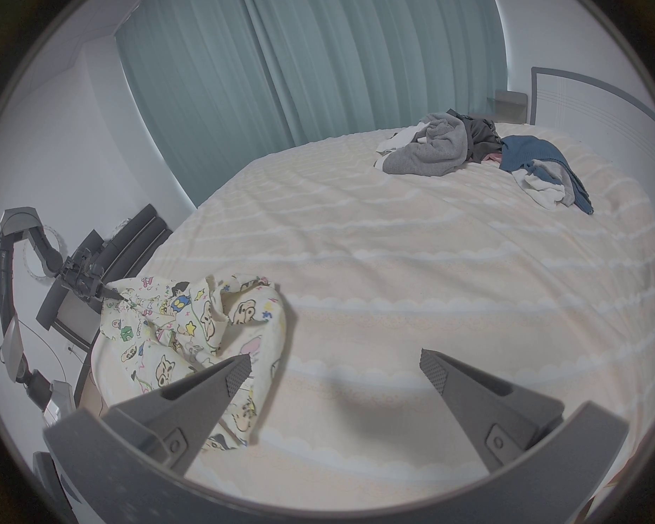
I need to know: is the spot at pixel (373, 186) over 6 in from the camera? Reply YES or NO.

YES

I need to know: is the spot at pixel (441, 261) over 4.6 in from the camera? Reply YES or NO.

YES

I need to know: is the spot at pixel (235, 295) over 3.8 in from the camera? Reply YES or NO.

YES

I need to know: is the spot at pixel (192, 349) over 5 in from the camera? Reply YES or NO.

YES

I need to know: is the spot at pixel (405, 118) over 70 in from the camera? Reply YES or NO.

NO

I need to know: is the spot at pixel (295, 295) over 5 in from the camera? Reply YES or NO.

YES

